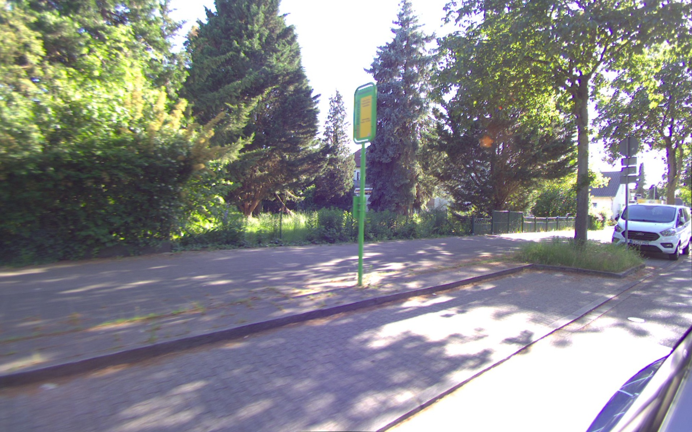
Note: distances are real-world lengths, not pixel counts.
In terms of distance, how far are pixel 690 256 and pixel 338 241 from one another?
43.4 ft

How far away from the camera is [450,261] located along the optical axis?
8.49 m

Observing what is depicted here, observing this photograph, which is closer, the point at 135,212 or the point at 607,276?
the point at 135,212

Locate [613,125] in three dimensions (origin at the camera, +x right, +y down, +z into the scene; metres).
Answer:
(16.08, -4.92, 21.15)

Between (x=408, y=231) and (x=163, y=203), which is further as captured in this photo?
(x=408, y=231)

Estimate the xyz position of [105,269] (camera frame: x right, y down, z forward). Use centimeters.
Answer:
(-400, 93, 605)

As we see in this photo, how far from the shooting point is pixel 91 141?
6.70m

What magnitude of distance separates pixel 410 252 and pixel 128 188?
22.3ft

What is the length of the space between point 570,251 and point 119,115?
11019mm

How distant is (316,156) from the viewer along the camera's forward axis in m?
24.1

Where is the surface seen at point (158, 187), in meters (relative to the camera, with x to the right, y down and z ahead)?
(-3.99, -0.51, 7.81)

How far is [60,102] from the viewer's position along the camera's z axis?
7.13 metres

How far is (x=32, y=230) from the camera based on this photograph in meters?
6.55

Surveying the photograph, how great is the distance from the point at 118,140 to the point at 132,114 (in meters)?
0.89

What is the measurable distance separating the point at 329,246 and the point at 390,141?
15244mm

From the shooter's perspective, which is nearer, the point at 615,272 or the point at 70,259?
the point at 70,259

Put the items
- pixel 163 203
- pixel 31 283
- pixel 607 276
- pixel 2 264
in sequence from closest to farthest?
pixel 31 283 < pixel 2 264 < pixel 163 203 < pixel 607 276

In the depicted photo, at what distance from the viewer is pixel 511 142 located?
56.9 ft

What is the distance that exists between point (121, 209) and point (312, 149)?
17891 millimetres

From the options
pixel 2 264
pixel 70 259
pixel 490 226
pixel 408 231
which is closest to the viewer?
pixel 2 264

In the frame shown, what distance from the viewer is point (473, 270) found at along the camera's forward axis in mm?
7616

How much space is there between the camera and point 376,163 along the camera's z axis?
25.3m

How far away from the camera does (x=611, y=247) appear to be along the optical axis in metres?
9.82
